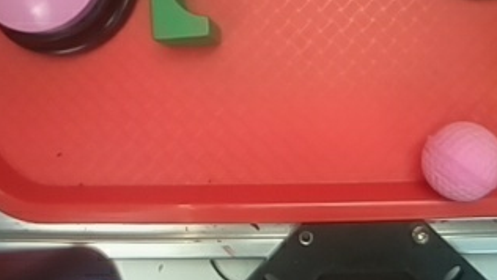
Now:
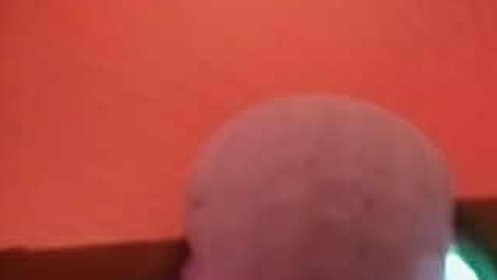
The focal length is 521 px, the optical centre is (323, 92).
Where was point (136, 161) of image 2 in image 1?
[291, 106]
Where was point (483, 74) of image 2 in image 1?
[467, 101]
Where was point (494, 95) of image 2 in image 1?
[471, 113]
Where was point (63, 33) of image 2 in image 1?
[274, 38]
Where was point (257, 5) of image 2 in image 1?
[367, 45]
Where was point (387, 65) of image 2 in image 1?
[422, 86]
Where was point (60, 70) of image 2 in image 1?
[268, 55]
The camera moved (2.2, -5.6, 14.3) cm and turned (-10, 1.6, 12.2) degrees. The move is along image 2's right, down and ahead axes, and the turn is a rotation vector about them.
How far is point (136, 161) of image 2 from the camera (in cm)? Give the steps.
In image 1: (291, 106)
Lens distortion: small
Corrected for the turn = (291, 106) rotated by (10, -1.6, -12.2) degrees = (270, 23)
Disparity in y = 23 - 161 = -138 px
Pixels from centre = 23 - 92 = -69 px
Depth = (focal length · move down - pixels from centre · move ahead) / disparity = (521 · (-5.6) - (-69) · 14.3) / (-138) = (-2917.6 - (-986.7)) / (-138) = -1930.9 / (-138) = 14.0 cm
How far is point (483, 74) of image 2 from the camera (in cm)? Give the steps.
In image 1: (467, 101)
Lens distortion: small
Corrected for the turn = (467, 101) rotated by (10, -1.6, -12.2) degrees = (443, -19)
Disparity in y = -19 - 74 = -93 px
Pixels from centre = -19 - 92 = -111 px
Depth = (focal length · move down - pixels from centre · move ahead) / disparity = (521 · (-5.6) - (-111) · 14.3) / (-93) = (-2917.6 - (-1587.3)) / (-93) = -1330.3 / (-93) = 14.3 cm
